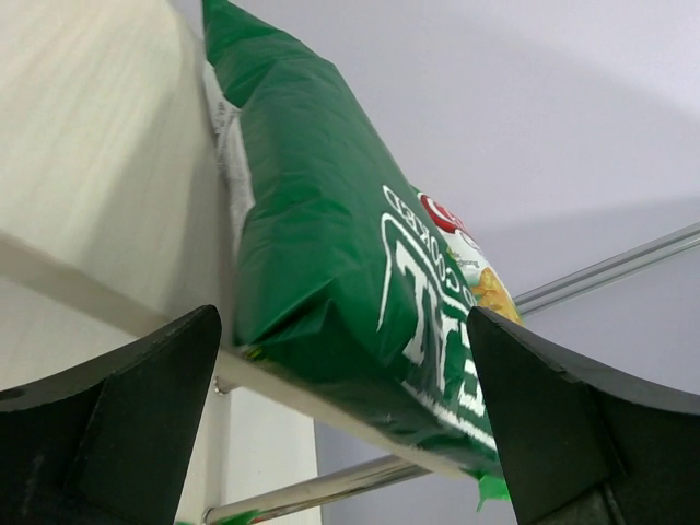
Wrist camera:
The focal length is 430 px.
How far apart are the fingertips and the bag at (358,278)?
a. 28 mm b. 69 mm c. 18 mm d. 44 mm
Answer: d. 44 mm
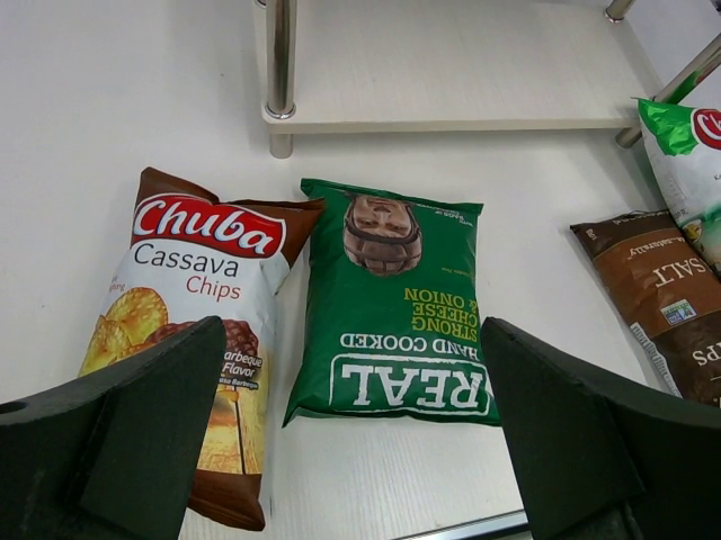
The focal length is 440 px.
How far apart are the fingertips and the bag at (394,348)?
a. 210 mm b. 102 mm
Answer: a. 210 mm
